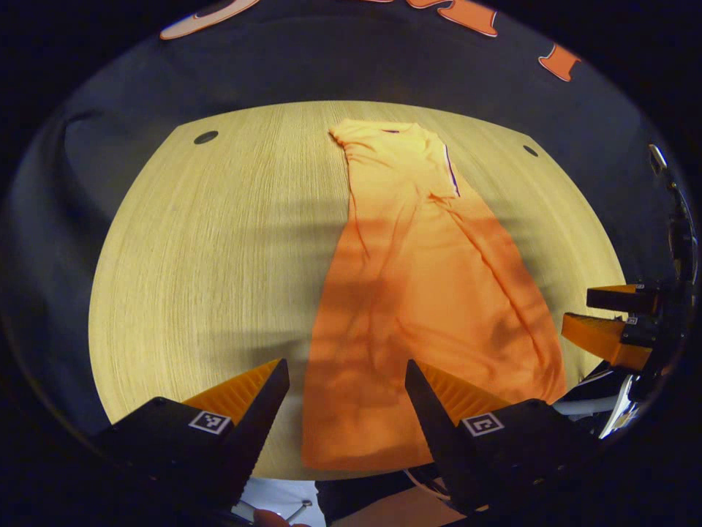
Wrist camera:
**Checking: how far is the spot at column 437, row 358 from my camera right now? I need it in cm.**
Depth: 20.1 centimeters.

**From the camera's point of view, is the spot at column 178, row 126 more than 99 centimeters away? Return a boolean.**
false

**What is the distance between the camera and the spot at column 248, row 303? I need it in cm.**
Roughly 23.0 centimeters from the viewpoint.

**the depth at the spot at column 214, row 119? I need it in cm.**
About 43.3 centimeters.

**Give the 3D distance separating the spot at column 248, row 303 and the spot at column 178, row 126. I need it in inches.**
Somewhere around 26.1 inches.

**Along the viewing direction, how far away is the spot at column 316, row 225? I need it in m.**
Close to 0.280 meters.

